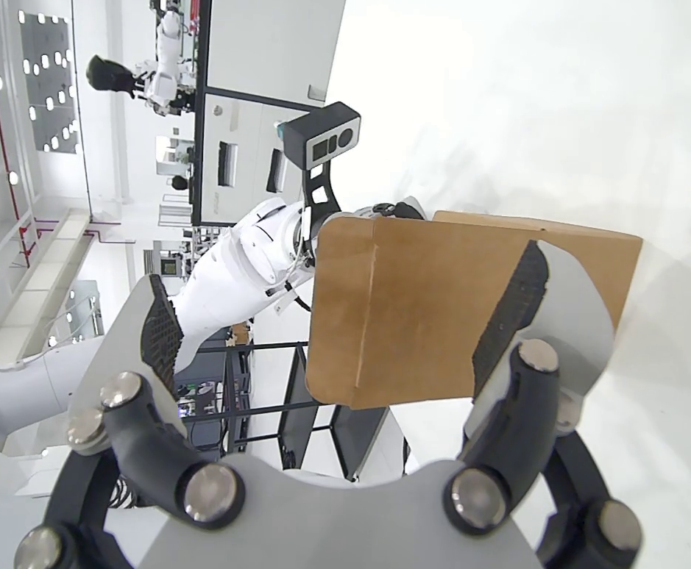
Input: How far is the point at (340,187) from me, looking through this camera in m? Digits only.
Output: 0.57
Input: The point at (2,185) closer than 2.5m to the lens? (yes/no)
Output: no
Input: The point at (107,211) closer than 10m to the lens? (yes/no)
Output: yes
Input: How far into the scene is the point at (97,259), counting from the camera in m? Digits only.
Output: 5.34
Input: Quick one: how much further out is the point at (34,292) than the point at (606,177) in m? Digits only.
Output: 4.84
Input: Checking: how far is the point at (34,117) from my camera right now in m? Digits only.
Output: 4.91
